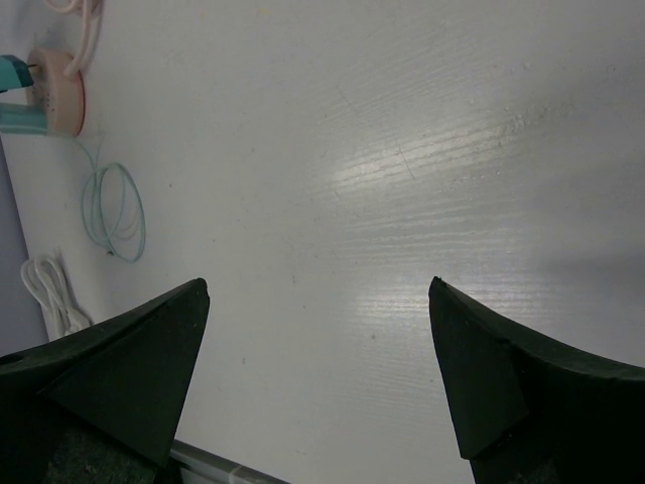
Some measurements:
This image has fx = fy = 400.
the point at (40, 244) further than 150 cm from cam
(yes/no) no
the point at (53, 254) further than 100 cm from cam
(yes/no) no
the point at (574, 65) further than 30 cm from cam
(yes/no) no
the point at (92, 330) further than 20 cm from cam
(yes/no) no
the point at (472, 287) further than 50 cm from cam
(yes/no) no
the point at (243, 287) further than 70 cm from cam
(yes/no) no
